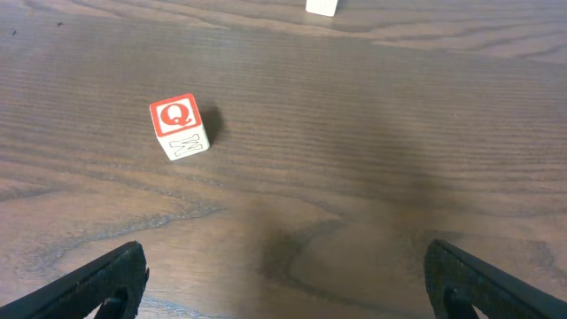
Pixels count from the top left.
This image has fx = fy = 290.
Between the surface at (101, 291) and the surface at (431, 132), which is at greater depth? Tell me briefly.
Probably the surface at (431, 132).

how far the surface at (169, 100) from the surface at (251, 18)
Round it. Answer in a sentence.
The distance is about 14 cm.

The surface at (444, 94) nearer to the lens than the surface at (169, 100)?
no

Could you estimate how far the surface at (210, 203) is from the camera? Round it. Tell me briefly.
19 cm, roughly.

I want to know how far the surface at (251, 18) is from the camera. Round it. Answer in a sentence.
It's about 29 cm away.

